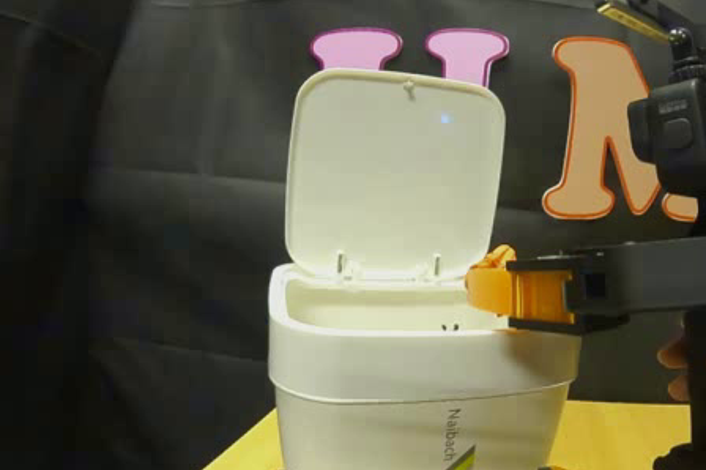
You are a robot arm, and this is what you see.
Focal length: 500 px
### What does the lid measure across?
18.4 centimeters

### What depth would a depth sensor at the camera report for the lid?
42.6 centimeters

